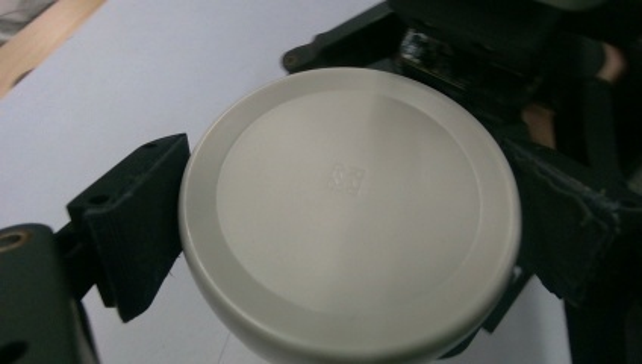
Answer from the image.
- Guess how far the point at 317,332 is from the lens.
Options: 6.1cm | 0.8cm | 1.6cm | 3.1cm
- 6.1cm
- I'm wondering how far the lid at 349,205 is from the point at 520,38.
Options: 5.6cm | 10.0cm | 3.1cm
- 5.6cm
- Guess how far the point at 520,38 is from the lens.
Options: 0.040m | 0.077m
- 0.077m
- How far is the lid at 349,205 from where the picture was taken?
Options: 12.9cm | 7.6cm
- 7.6cm
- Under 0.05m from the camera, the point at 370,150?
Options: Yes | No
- No
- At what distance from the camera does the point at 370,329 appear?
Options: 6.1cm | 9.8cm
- 6.1cm
